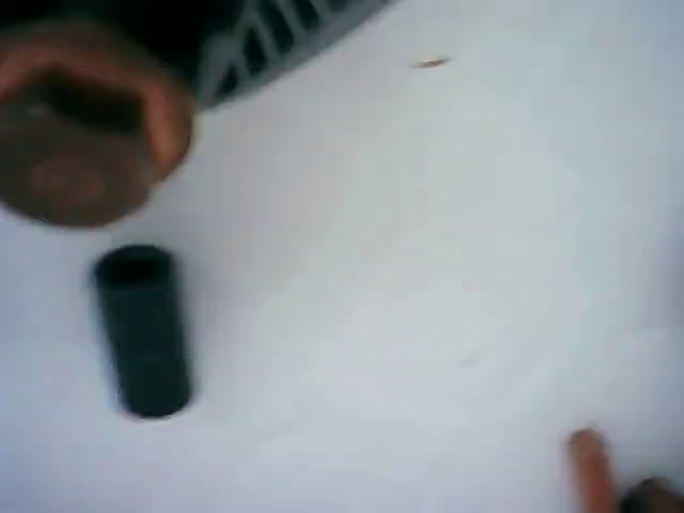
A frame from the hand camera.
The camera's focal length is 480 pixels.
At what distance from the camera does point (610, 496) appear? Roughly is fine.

Its depth is about 18 cm.

